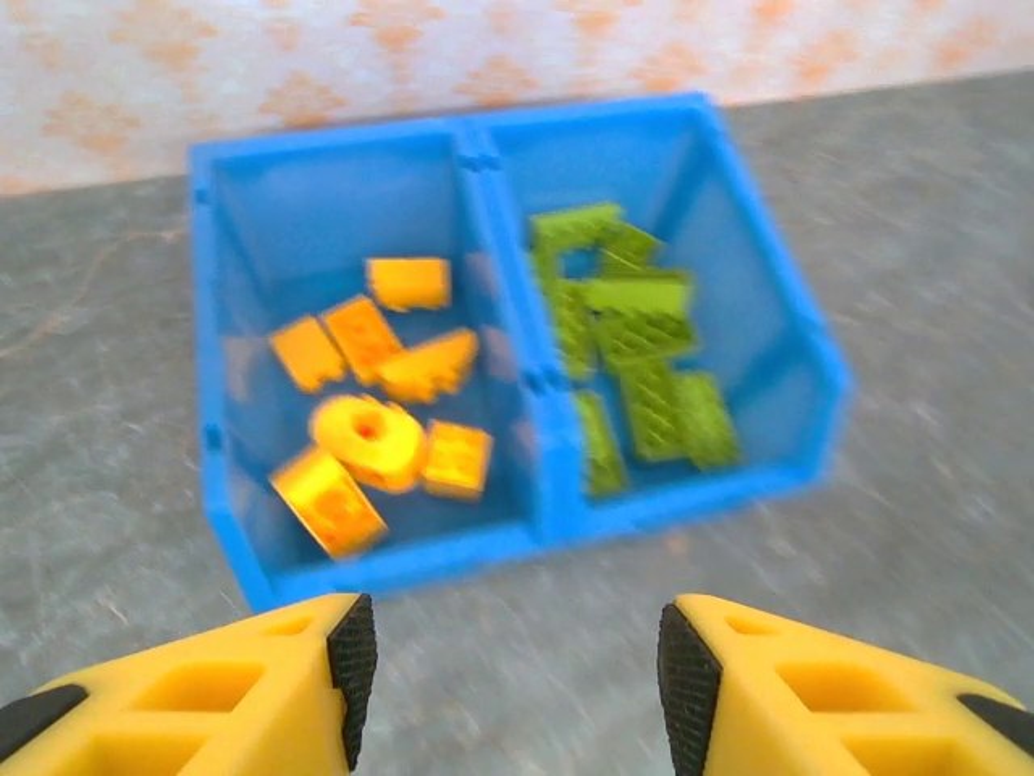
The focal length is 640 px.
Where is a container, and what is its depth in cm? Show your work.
Position in the image: (403, 558)
Edges: (200, 380), (816, 305)
Span in the image = √((816 - 200)² + (380 - 305)²) = 621 px
Physical span ≈ 30.3 cm
Depth = focal length · physical span / span in the image = 640 · 30.3 / 621 = 31.2 cm
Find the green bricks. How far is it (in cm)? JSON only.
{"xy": [638, 332], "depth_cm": 41.5}
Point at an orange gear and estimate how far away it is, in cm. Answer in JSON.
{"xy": [369, 440], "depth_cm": 35.5}
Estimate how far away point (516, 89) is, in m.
0.489
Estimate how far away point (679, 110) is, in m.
0.383
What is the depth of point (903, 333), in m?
0.465
